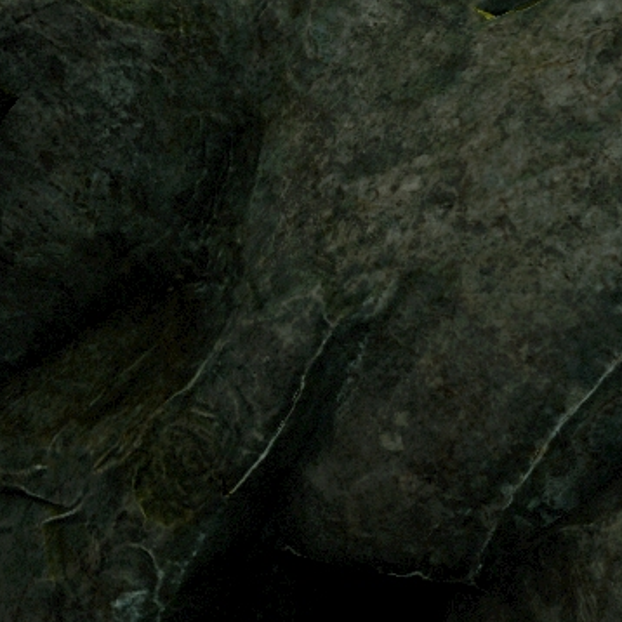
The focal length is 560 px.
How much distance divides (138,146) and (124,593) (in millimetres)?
1782

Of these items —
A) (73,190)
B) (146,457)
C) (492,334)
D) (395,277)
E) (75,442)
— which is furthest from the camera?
(73,190)

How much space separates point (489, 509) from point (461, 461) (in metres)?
0.17

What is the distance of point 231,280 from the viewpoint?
236 centimetres

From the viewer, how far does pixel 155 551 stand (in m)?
2.09

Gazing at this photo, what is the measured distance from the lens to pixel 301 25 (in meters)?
2.27

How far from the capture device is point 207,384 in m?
2.16

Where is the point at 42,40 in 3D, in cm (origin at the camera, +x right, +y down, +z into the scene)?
(-109, -112, 236)

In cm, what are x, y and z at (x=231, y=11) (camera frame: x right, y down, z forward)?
(-33, -129, 237)

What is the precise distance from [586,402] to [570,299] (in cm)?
32

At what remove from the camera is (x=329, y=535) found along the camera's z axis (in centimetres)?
209

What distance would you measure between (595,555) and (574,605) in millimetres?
140

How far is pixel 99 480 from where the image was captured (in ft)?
7.25

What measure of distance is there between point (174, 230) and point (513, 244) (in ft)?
5.16

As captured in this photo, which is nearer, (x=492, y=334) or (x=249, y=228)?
(x=492, y=334)

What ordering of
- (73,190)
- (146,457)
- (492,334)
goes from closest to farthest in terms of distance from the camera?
(492,334) < (146,457) < (73,190)

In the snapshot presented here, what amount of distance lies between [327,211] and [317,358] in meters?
0.55

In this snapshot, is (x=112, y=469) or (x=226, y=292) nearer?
(x=112, y=469)

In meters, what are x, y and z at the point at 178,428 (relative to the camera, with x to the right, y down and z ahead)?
(-0.48, 0.43, 2.18)

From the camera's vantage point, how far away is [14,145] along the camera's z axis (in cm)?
250

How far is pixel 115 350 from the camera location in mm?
2616

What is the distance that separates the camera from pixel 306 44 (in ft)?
7.34

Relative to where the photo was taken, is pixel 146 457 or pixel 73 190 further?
pixel 73 190
